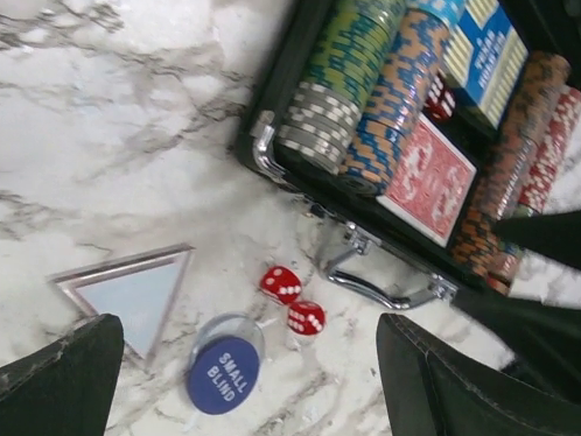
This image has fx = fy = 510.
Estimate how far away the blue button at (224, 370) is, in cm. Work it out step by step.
Actual size ≈ 4.7 cm
Edge pixels: (205, 411), (241, 338)
Size in pixels = √((241 − 205)² + (411 − 338)²) = 81 px
Depth = focal length × actual size / size in pixels = 510 × 4.7 / 81 = 29.6 cm
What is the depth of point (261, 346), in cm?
31.4
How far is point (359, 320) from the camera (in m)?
0.375
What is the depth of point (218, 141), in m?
0.266
